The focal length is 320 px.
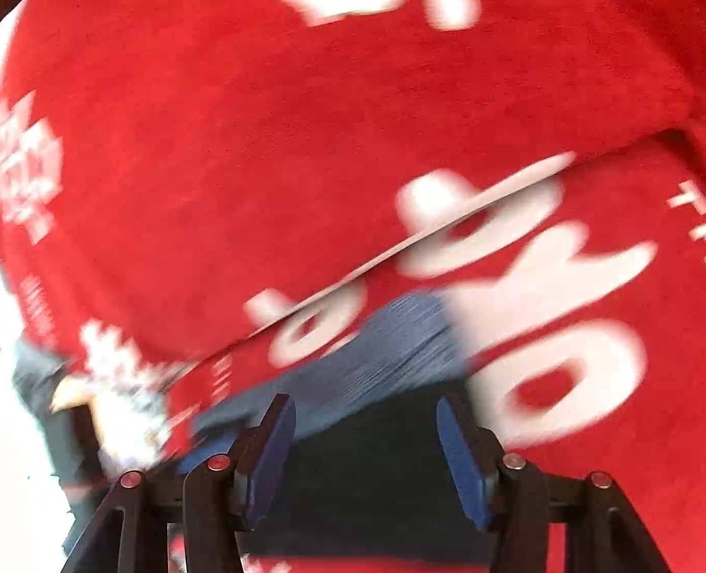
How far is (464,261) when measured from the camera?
0.25 meters

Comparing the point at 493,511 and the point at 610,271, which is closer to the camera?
the point at 493,511

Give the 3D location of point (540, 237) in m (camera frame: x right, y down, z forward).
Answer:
(0.140, -0.041, 0.205)

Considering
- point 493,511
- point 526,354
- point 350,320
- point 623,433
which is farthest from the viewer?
point 350,320

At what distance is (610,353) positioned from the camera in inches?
5.60

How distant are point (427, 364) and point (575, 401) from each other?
0.373 feet

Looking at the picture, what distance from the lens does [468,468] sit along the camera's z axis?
7.1cm

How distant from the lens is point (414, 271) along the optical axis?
0.28 meters

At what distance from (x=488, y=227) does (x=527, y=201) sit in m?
0.04

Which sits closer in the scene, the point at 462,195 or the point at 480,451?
the point at 480,451

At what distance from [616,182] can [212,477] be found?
0.29 metres

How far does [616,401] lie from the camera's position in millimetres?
128

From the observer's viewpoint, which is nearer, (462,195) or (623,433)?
(623,433)

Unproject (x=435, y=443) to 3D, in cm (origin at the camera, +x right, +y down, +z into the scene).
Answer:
(5.8, 11.0, 19.7)

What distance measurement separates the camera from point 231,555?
0.04 metres

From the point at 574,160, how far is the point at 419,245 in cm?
16.4

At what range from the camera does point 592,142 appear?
0.18 meters

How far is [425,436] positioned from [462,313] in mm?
97

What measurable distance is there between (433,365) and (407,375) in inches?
0.94

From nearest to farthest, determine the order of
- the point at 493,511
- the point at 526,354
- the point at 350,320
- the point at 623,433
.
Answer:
the point at 493,511 < the point at 623,433 < the point at 526,354 < the point at 350,320

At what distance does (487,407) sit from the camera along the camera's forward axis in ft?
0.62

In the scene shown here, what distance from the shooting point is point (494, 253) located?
227 mm

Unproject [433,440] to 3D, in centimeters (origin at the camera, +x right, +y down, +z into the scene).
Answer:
(5.7, 10.8, 20.0)
